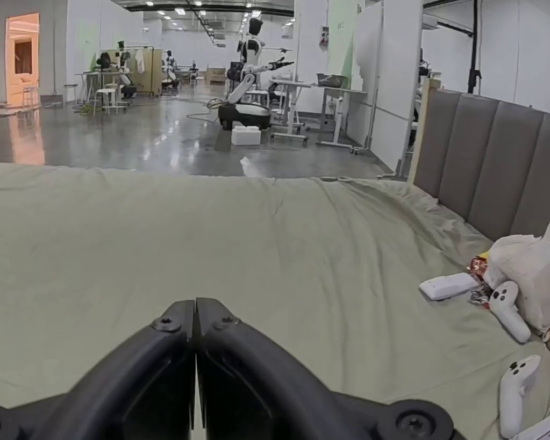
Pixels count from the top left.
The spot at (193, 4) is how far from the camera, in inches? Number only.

218.6

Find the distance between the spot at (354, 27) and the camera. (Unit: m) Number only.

3.078

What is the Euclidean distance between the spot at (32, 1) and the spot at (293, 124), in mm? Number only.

6375

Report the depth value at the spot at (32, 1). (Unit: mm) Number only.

3908

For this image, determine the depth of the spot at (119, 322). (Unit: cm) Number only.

37.9

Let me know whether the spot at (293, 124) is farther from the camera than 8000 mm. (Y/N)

N

